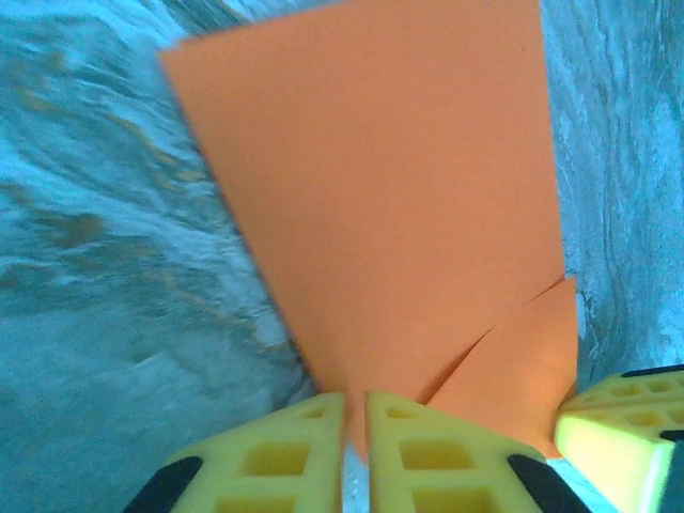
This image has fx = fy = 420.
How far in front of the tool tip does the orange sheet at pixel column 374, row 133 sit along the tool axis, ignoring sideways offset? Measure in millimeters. 31
